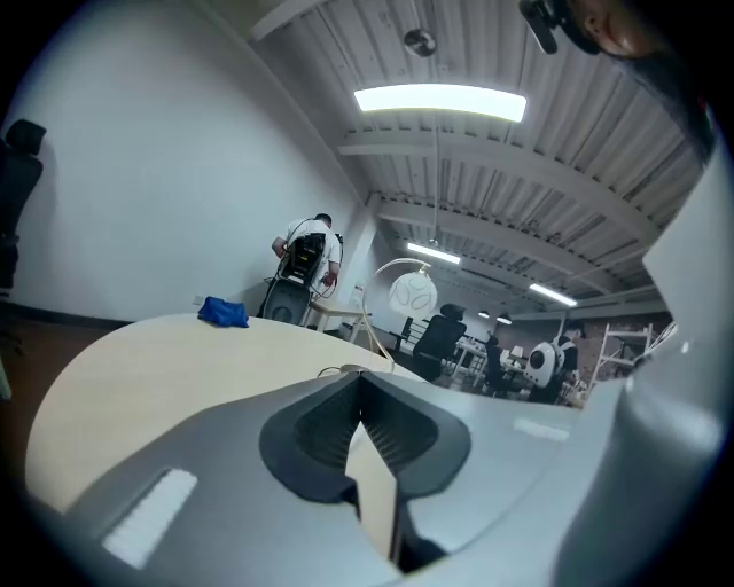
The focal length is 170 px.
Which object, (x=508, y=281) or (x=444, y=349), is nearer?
(x=444, y=349)

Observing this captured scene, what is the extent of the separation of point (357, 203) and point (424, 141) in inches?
64.45

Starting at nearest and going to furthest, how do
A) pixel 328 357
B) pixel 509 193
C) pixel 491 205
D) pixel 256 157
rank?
pixel 328 357, pixel 256 157, pixel 509 193, pixel 491 205

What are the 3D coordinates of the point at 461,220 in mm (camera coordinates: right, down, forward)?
(1655, -1192, 2574)

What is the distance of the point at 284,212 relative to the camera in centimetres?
170.8

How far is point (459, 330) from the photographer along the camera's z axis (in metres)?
1.464

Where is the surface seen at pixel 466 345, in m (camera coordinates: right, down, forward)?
(2.028, 1.082, 3.043)

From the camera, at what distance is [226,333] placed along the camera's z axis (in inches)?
16.00

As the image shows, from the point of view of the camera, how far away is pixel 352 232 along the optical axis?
2.946m

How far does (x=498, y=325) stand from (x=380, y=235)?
163.80 inches

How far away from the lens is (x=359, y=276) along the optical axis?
372.7 cm

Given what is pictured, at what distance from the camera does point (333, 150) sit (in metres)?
1.787

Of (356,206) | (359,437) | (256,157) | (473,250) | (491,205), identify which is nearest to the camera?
(359,437)

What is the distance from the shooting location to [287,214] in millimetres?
1745

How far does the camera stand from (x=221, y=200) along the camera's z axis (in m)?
1.091

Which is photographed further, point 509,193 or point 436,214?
point 436,214

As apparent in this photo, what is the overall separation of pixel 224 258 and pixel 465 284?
5138 mm

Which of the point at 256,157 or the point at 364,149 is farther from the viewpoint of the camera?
the point at 364,149

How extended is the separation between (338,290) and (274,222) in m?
1.550

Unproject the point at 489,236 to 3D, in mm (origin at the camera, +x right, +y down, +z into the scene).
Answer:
(2046, -889, 2390)

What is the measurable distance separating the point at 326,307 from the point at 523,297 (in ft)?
17.268

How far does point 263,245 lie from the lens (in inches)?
64.34

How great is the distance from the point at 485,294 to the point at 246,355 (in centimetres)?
533.5
